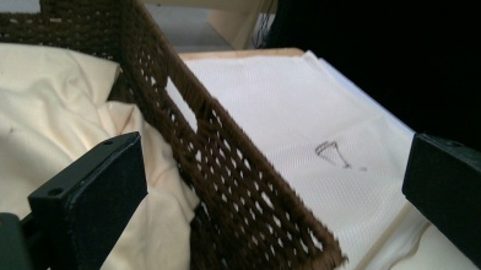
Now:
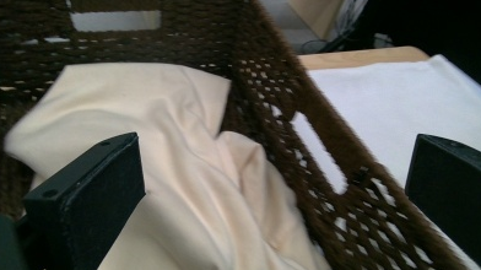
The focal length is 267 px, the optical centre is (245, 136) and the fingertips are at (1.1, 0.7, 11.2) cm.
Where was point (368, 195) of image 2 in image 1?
[209, 123]
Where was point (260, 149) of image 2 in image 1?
[137, 110]
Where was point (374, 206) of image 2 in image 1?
[214, 131]
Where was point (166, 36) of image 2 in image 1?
[48, 21]
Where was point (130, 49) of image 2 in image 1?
[9, 31]
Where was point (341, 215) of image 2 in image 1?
[198, 148]
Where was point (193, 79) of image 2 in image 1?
[80, 61]
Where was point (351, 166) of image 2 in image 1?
[197, 105]
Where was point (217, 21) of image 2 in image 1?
[101, 10]
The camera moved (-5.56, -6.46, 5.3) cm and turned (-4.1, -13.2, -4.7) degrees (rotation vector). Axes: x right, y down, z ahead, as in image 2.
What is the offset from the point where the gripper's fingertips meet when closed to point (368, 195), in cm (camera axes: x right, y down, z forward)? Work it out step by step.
Same point in image 1: (209, 123)
Lens distortion: small
With the camera's turn undone = (209, 123) rotated by (4.1, 13.2, 4.7) degrees = (273, 103)
Disparity in x = 273 - 368 = -95 px
Pixels from centre = 273 - 245 = 28 px
Depth = (focal length * move right - pixels from centre * move ahead) / disparity = (267 * (-5.56) - 28 * 5.3) / (-95) = (-1484.52 - 148.4) / (-95) = -1632.92 / (-95) = 17.2 cm
Right of the camera = (x - centre x) * depth / focal length = (368 - 245) * 17.2 / 267 = 7.9 cm
Down from the camera = (y - centre y) * depth / focal length = (195 - 136) * 17.2 / 267 = 3.8 cm
From the fingertips = (right, down, depth) - fingertips = (7.9, 3.8, 17.2) - (1.1, 0.7, 11.2) = (6.8, 3.1, 6.0) cm
If I closed now, would that point be between the fingertips? no
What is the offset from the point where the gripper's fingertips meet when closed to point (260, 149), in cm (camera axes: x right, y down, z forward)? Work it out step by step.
Same point in image 1: (137, 110)
Lens distortion: small
With the camera's turn undone = (137, 110) rotated by (4.1, 13.2, 4.7) degrees = (206, 87)
Disparity in y = 87 - 149 = -62 px
Pixels from centre = 87 - 136 = -49 px
Depth = (focal length * move down - pixels from centre * move ahead) / disparity = (267 * (-6.46) - (-49) * 5.3) / (-62) = (-1724.82 - (-259.7)) / (-62) = -1465.12 / (-62) = 23.6 cm
Right of the camera = (x - centre x) * depth / focal length = (260 - 245) * 23.6 / 267 = 1.3 cm
Down from the camera = (y - centre y) * depth / focal length = (149 - 136) * 23.6 / 267 = 1.1 cm
From the fingertips = (right, down, depth) - fingertips = (1.3, 1.1, 23.6) - (1.1, 0.7, 11.2) = (0.2, 0.4, 12.4) cm
If I closed now, would that point be between the fingertips? no
